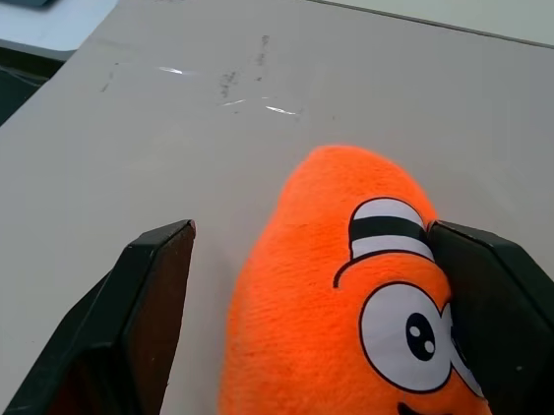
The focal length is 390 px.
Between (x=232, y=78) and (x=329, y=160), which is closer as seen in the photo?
(x=329, y=160)

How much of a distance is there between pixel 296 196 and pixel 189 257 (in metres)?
0.034

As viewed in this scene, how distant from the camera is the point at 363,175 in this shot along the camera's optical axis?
0.112 metres

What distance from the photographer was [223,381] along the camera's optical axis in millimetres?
89

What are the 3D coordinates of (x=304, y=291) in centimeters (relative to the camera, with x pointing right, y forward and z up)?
(0.6, 8.9, -1.9)

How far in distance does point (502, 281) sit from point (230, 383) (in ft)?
0.198

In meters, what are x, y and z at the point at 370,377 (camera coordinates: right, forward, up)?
(0.019, 0.078, -0.034)

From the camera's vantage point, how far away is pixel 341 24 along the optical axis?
7.74 inches

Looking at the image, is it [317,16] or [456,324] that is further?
[317,16]

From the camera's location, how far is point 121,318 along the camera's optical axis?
0.062m

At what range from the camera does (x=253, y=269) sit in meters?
0.098

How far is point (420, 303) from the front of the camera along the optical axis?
85 mm

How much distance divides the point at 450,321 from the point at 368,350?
20 millimetres

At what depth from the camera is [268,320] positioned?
87mm

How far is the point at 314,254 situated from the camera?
0.096 m

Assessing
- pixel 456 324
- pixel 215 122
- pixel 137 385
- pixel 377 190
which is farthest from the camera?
pixel 215 122

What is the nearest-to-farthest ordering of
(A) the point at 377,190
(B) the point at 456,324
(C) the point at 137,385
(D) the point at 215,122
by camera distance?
(C) the point at 137,385 → (B) the point at 456,324 → (A) the point at 377,190 → (D) the point at 215,122

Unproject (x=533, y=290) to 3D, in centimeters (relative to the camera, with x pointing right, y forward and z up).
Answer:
(4.6, 6.9, -1.5)

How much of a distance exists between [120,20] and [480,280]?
0.217 m

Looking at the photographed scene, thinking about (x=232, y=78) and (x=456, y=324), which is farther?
(x=232, y=78)

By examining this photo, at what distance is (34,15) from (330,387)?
419mm

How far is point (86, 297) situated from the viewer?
0.220 ft
